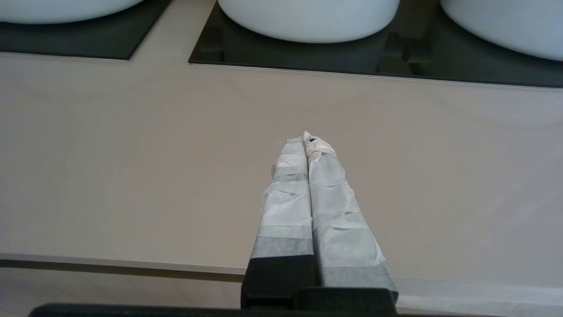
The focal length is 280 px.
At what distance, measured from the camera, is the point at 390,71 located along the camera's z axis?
37.8 centimetres

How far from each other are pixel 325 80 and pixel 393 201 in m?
0.180

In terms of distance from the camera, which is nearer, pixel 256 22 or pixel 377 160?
pixel 377 160

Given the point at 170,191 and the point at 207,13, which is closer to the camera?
the point at 170,191

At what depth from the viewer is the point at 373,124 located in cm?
31.9

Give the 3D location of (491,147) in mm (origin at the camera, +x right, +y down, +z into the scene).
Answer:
(226, -13, 303)

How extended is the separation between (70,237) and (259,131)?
0.636 ft

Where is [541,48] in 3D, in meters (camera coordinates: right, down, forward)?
(0.361, -0.155, 0.392)

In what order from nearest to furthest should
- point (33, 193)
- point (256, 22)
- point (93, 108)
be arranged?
point (33, 193) < point (93, 108) < point (256, 22)

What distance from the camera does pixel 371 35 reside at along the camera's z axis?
1.408 feet

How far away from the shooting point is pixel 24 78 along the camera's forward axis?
35.3 cm

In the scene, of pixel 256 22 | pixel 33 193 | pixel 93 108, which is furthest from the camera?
pixel 256 22

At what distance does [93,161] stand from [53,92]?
135 millimetres

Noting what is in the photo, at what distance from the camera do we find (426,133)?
0.313m

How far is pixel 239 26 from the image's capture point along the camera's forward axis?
0.434 m

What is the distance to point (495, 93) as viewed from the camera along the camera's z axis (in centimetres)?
35.8

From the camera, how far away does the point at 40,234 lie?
235mm

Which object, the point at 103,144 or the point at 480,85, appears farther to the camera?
the point at 480,85

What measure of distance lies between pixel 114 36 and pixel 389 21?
0.416 meters

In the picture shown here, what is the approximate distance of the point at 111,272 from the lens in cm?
21.9

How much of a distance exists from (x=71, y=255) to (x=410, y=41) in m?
0.487

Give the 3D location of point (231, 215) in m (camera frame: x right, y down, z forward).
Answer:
(-0.045, 0.049, 0.248)

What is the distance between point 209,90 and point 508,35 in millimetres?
431
